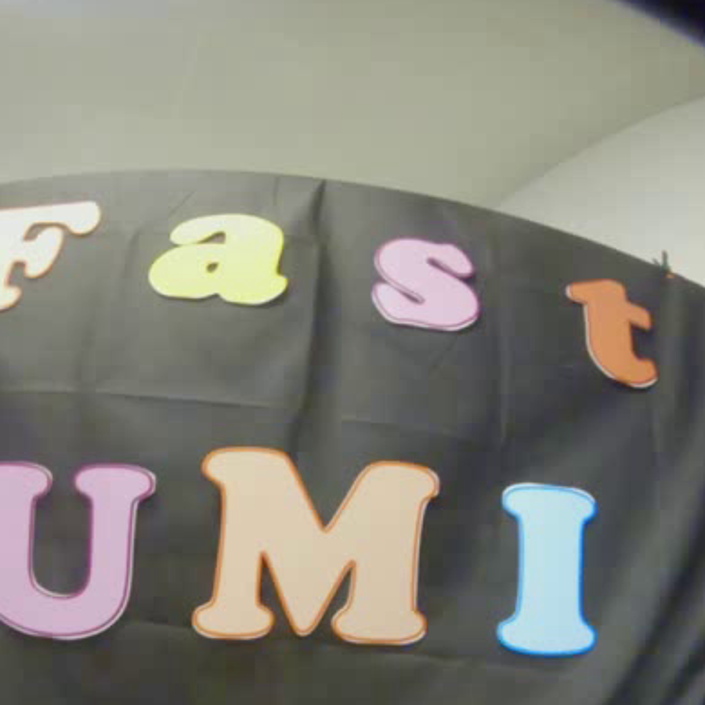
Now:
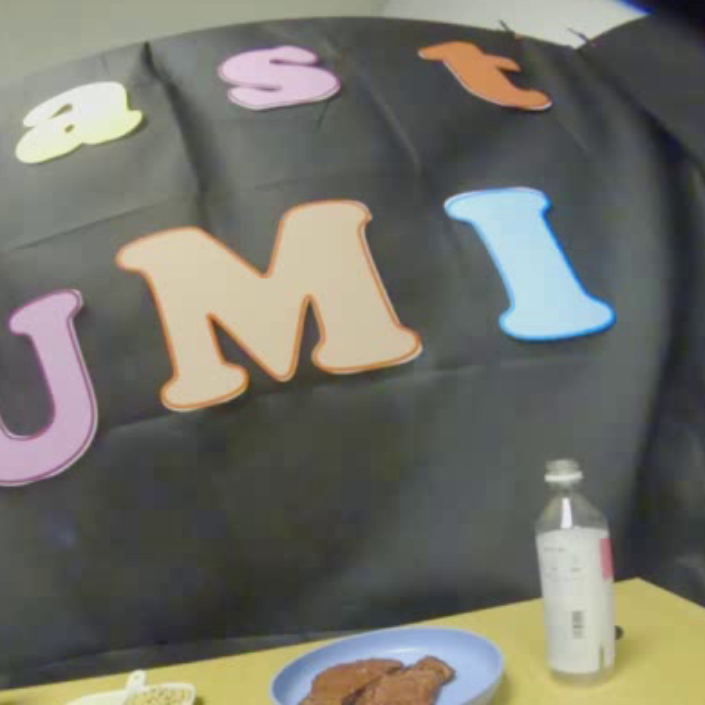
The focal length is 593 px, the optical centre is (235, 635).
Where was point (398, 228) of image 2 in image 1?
[455, 511]
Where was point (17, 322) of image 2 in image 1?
[83, 480]
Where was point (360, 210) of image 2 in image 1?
[432, 483]
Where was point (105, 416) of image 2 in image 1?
[133, 608]
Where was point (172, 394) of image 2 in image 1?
[203, 618]
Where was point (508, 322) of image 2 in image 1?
[504, 630]
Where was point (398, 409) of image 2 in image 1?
[383, 681]
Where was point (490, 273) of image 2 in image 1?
[511, 576]
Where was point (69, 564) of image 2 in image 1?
out of view
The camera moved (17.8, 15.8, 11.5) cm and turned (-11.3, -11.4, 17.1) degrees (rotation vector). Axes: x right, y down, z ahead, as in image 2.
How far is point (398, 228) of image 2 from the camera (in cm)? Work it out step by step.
Match in image 1: (455, 511)
Lens distortion: too large to triangulate
Depth by eye ~ 63.6 cm
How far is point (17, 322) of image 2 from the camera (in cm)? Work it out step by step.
Match in image 1: (83, 480)
Lens distortion: too large to triangulate
Depth by eye ~ 76.1 cm
